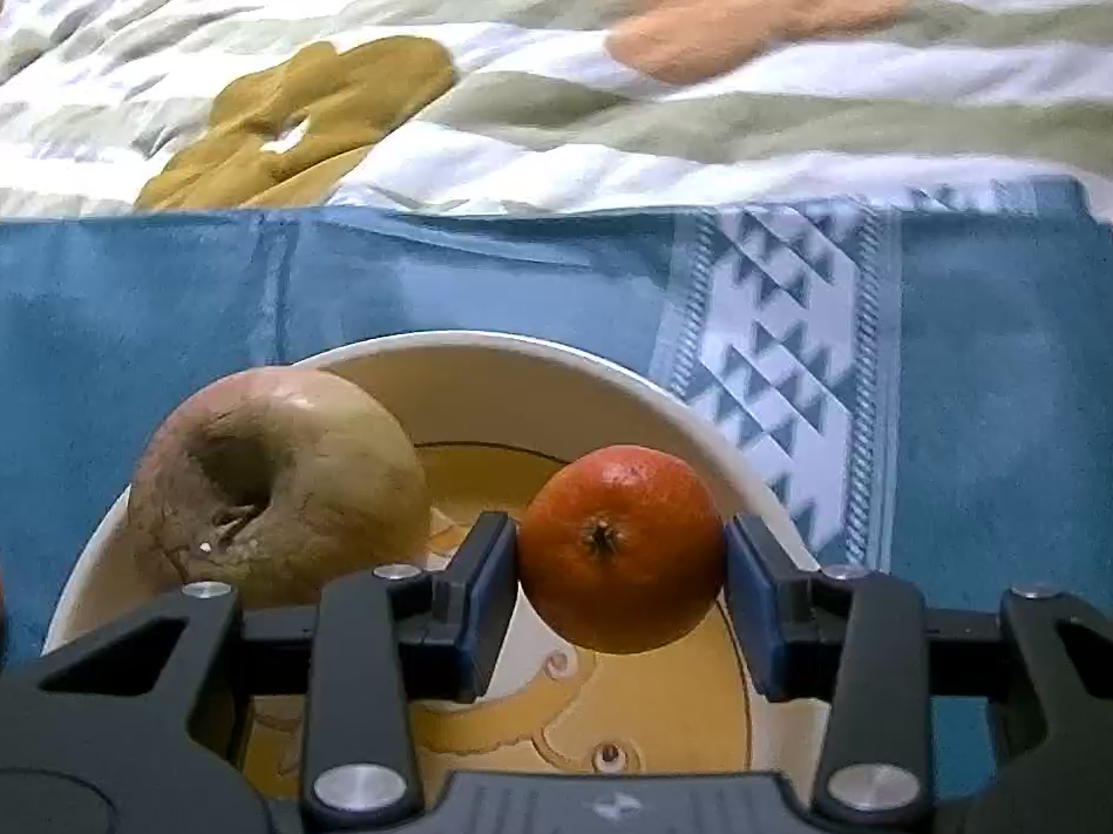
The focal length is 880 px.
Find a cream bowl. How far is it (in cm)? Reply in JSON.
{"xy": [602, 404], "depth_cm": 21.9}
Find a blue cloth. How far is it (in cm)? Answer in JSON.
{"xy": [427, 286], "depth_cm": 29.7}
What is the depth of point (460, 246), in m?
0.309
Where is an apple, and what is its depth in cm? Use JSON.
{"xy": [280, 487], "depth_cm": 17.9}
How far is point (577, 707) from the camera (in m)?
0.195
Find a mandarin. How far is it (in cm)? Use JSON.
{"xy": [623, 548], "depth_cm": 12.8}
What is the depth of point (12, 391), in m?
0.306
